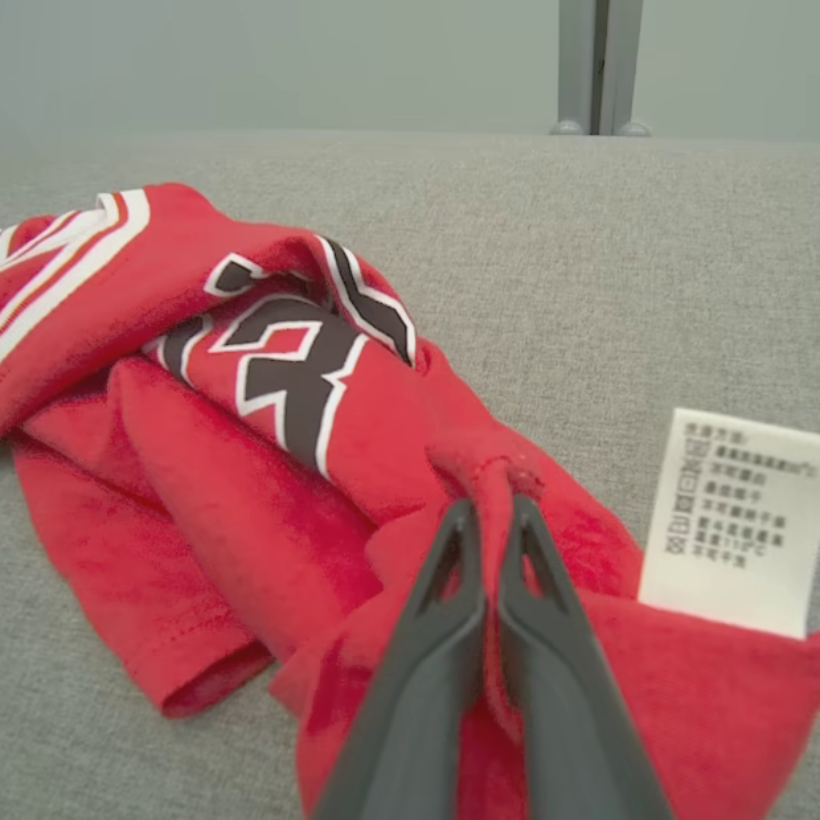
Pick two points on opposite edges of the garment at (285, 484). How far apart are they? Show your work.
Actual size ~ 12.0 cm
Edge pixels: (184, 713), (379, 275)
Size in the image = sqrt((379 - 184)**2 + (713 - 275)**2) = 479 px
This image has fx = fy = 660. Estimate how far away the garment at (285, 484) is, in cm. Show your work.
Depth = focal length * actual size / size in the image = 660 * 12.0 / 479 = 16.5 cm
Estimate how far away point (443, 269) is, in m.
0.263
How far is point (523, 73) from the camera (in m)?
0.684
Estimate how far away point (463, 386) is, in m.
0.184
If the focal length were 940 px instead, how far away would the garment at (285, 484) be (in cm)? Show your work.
Depth = focal length * actual size / size in the image = 940 * 12.0 / 479 = 23.5 cm
